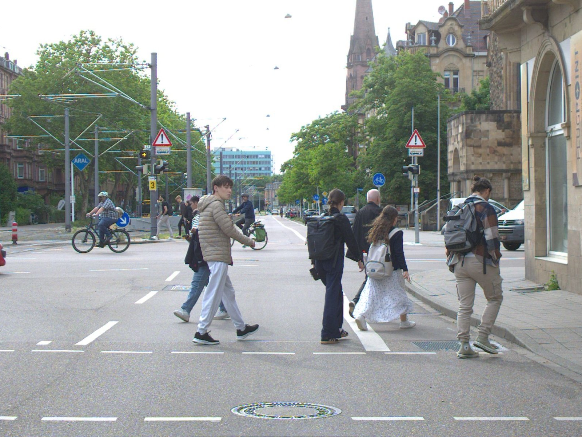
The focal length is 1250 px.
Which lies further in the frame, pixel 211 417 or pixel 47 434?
pixel 211 417

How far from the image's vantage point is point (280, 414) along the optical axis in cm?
883

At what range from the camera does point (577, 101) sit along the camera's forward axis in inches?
734

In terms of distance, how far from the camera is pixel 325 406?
30.0 feet

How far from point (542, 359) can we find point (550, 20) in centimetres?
913

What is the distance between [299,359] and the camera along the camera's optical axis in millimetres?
12141

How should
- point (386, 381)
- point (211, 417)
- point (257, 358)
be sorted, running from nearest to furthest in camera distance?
point (211, 417)
point (386, 381)
point (257, 358)

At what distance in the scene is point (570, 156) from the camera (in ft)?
69.8

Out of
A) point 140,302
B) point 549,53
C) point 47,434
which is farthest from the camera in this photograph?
point 549,53

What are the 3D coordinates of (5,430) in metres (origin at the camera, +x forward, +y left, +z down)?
(8.10, 1.86, 1.37)

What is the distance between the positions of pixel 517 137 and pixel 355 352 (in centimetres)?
6106

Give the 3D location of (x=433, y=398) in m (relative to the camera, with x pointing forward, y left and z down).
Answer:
(9.53, -1.08, 1.36)

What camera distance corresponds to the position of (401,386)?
10.2 meters

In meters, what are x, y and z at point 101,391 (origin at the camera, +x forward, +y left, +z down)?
(9.92, 1.51, 1.37)

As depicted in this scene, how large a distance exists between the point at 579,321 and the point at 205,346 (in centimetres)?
467

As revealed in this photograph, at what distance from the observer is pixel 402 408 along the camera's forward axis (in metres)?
9.14

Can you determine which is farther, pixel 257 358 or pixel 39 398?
pixel 257 358

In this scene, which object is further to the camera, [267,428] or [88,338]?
[88,338]

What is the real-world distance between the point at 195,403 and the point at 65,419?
43.0 inches

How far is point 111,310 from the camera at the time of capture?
17541 millimetres

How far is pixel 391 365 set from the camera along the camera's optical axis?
460 inches

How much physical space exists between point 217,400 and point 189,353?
3201 mm

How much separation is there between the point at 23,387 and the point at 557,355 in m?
5.44
